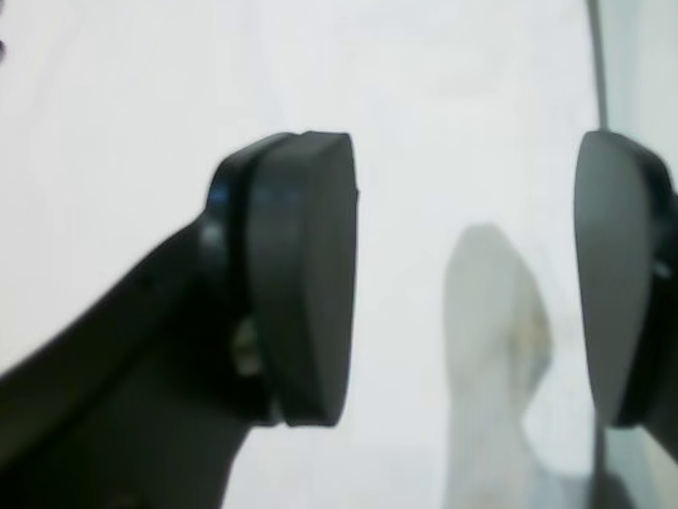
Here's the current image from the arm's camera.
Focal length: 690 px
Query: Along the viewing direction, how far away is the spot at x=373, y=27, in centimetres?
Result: 19.6 centimetres
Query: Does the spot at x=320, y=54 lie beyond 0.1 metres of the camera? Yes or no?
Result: yes
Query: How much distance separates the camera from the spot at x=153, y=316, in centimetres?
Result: 8.1 centimetres
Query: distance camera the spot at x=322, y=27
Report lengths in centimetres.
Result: 20.5 centimetres
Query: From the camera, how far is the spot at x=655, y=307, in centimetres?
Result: 7.6 centimetres
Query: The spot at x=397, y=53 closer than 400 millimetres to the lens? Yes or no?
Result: yes
